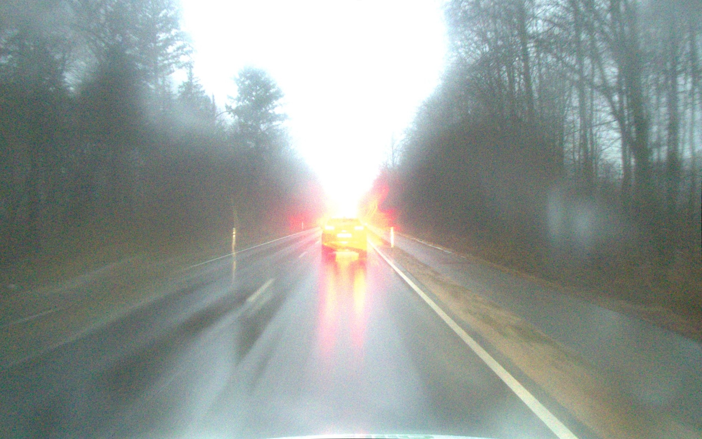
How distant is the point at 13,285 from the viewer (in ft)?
59.7

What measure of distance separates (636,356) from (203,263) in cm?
1640

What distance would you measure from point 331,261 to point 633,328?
1346 centimetres

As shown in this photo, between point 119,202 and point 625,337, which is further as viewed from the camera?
point 119,202

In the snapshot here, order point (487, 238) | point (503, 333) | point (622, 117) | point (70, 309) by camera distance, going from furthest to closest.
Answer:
point (487, 238)
point (622, 117)
point (70, 309)
point (503, 333)

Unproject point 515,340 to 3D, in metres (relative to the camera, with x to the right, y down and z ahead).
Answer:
(2.07, 1.55, 7.71)

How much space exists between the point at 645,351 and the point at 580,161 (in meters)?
21.7

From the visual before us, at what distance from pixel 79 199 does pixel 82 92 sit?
12336mm

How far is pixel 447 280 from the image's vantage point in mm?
15270

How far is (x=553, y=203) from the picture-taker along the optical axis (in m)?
24.8

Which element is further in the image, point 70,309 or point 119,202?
point 119,202

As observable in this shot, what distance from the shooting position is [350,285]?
21.6m

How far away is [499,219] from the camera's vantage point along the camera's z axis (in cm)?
3432

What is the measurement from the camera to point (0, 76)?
75.1 ft

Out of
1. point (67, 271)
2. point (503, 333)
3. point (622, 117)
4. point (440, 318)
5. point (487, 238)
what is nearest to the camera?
point (503, 333)

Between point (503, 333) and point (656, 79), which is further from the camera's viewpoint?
point (656, 79)

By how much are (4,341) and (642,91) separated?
20814 millimetres

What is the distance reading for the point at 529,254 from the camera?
28.9 m

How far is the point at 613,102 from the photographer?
73.2 feet

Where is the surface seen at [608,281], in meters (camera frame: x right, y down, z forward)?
(8.38, 2.06, 19.60)

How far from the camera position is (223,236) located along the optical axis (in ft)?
105

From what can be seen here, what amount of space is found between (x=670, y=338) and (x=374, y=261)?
539 inches

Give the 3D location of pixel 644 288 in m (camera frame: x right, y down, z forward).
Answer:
(8.76, 2.12, 17.99)
